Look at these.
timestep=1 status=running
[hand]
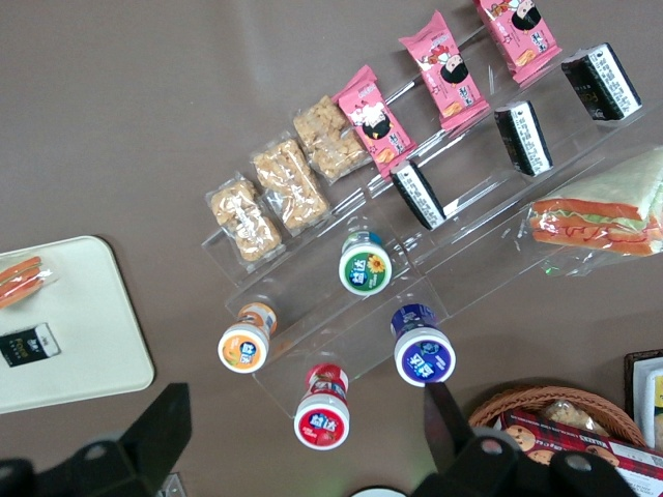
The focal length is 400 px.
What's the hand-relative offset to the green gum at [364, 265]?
38 millimetres right; 3 millimetres up; 263 millimetres forward
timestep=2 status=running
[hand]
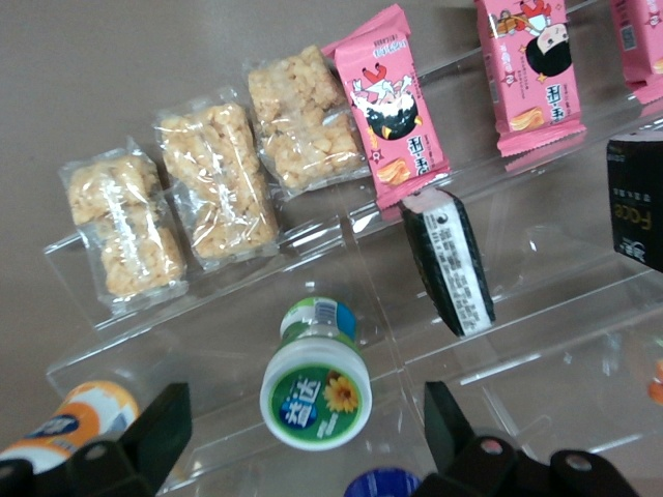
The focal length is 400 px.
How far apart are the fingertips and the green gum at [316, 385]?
About 38 millimetres
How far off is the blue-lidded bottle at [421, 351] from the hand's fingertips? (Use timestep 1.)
About 233 millimetres
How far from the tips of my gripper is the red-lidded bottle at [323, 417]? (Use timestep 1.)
About 259 millimetres
